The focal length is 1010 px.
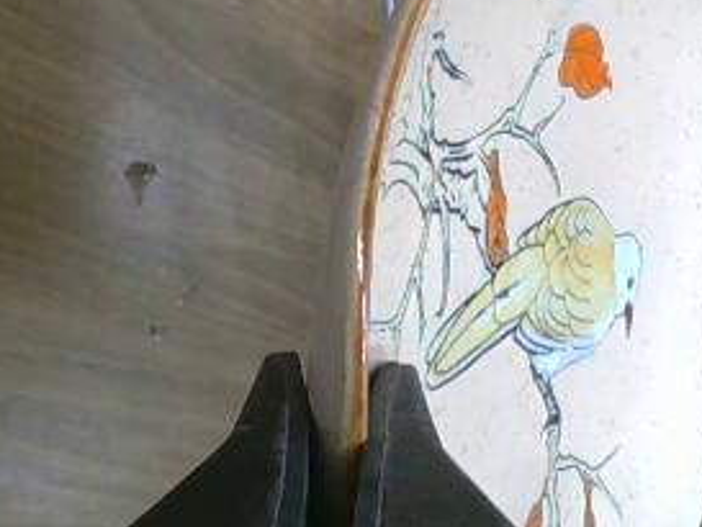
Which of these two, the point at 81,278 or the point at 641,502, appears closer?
the point at 641,502

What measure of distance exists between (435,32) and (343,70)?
0.235 metres

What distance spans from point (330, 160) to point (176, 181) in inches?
2.74

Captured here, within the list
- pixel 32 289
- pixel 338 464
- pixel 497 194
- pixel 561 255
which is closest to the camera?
pixel 338 464

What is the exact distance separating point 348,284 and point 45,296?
214 millimetres

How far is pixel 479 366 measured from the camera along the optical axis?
18.4cm

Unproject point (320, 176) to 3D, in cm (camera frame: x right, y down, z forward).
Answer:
(-1.1, -3.3, 38.3)

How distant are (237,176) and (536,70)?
0.187 meters

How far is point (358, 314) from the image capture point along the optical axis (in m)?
0.119

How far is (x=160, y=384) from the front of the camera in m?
0.346

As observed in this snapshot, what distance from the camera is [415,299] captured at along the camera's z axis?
0.159m

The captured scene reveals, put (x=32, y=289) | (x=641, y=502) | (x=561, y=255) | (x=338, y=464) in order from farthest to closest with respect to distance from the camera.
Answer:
(x=32, y=289)
(x=641, y=502)
(x=561, y=255)
(x=338, y=464)

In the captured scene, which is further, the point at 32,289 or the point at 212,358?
the point at 212,358

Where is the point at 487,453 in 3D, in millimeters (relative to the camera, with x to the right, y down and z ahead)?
(26, 36, 191)

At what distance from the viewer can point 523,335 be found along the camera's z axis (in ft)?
0.648

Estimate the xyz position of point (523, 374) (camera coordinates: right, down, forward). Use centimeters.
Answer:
(3.4, 2.2, 20.0)

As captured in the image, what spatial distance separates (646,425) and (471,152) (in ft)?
0.372

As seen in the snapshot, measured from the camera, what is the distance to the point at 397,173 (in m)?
0.148

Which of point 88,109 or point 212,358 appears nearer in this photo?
point 88,109

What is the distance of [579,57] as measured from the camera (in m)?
0.194

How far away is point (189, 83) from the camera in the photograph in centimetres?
33.6

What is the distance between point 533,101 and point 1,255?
18.1 centimetres

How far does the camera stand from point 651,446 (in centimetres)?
25.1
